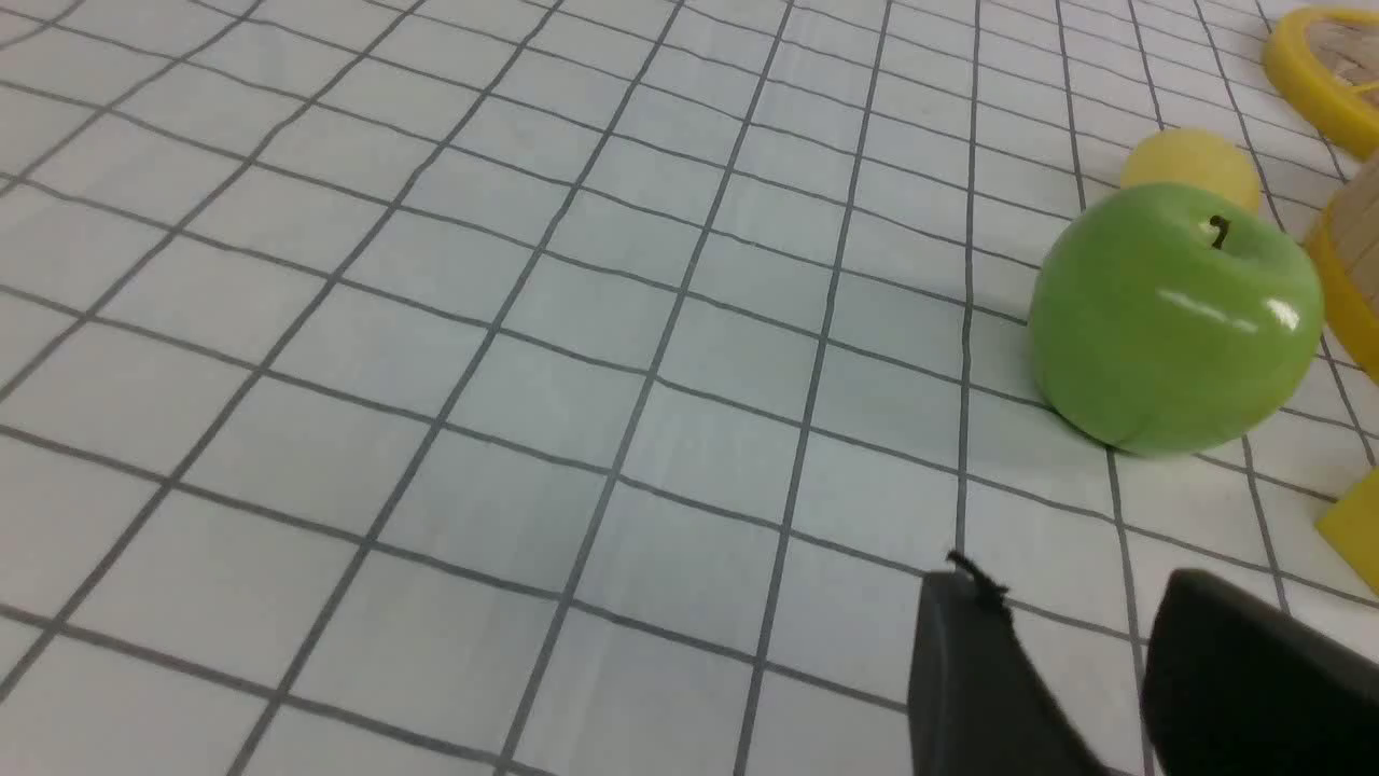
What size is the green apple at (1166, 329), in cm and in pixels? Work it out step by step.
Actual span ≈ 7.7 cm
Opposite edges: (1103, 440), (1237, 207)
Span in pixels = √((1237 − 1103)² + (440 − 207)²) = 269 px
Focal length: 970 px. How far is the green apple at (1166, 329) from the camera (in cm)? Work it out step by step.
Depth = focal length × actual span / span in pixels = 970 × 7.7 / 269 = 27.8 cm
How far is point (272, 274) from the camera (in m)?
0.282
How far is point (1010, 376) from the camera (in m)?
0.324
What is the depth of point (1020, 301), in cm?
35.5
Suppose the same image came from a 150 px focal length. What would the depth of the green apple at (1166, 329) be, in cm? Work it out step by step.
Depth = focal length × actual span / span in pixels = 150 × 7.7 / 269 = 4.3 cm
